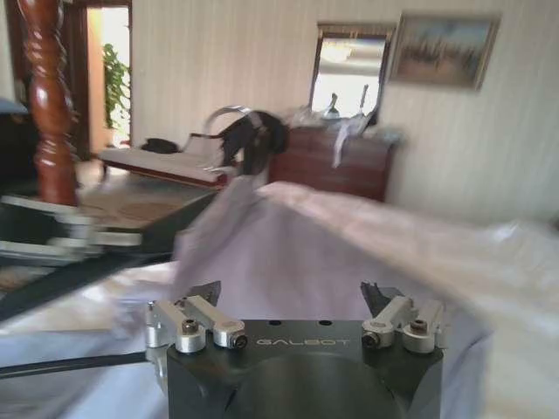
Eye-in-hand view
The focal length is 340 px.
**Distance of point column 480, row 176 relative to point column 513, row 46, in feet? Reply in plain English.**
Straight-line distance, point column 513, row 46 to point column 480, row 176: 3.8 ft.

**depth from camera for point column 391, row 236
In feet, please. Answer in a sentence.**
The estimated depth of point column 391, row 236 from the camera is 4.1 ft.

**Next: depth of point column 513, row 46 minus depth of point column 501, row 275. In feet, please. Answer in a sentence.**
The extra depth of point column 513, row 46 over point column 501, row 275 is 6.3 ft.

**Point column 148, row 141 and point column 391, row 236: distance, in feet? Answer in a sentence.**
The distance separating point column 148, row 141 and point column 391, row 236 is roughly 12.1 ft.

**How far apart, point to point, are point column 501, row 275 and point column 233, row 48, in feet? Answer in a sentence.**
The segment joining point column 501, row 275 and point column 233, row 48 has a length of 11.9 ft.

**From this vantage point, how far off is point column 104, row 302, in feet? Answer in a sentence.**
The camera sees point column 104, row 302 at a depth of 2.1 ft.

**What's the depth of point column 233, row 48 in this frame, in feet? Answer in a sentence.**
In this image, the depth of point column 233, row 48 is roughly 12.5 ft.

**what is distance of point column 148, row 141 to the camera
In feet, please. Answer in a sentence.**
Measured from the camera, point column 148, row 141 is 13.9 ft away.

